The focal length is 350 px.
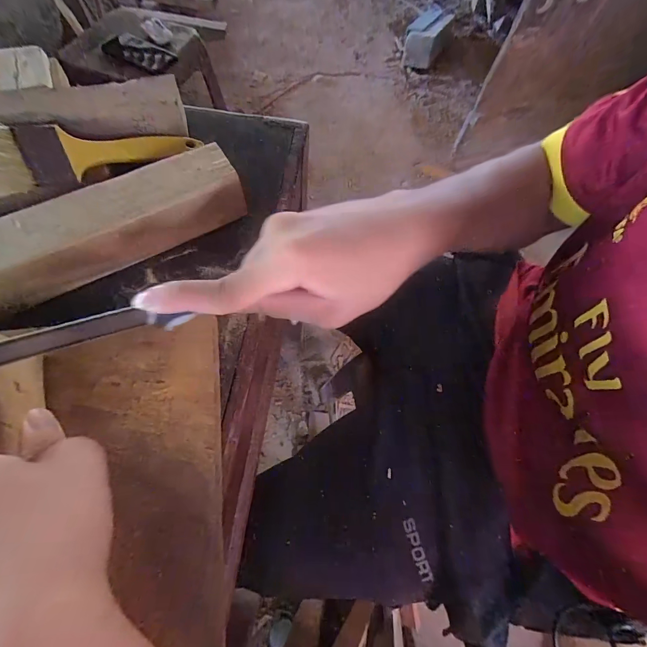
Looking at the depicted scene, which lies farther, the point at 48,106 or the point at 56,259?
the point at 48,106

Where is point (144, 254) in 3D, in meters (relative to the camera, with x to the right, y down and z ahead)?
(-0.145, -0.056, 0.271)

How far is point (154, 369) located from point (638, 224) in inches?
12.71

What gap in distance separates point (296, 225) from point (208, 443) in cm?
14.1

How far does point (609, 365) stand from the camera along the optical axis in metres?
0.22

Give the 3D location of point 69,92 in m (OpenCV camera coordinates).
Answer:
(-0.224, -0.202, 0.284)

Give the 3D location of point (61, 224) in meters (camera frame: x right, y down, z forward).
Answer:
(-0.183, -0.070, 0.231)

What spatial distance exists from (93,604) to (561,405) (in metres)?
0.29

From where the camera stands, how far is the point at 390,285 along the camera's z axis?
0.677 ft

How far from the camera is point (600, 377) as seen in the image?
0.23m

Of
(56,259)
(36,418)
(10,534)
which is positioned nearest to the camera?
(10,534)

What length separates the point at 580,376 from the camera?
0.809 ft

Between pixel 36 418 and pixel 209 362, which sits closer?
pixel 36 418

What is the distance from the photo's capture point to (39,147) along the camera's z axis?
24.3 centimetres

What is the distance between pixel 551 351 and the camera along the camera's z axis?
27.6 cm

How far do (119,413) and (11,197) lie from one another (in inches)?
6.82

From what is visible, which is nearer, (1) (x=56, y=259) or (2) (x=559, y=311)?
(1) (x=56, y=259)

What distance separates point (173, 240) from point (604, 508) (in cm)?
34.5

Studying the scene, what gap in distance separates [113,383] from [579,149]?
1.270 ft

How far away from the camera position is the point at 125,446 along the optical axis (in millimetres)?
206

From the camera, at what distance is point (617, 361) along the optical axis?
0.700 feet

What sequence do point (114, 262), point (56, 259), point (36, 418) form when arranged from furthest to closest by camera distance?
point (114, 262)
point (56, 259)
point (36, 418)

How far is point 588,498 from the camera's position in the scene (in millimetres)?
230
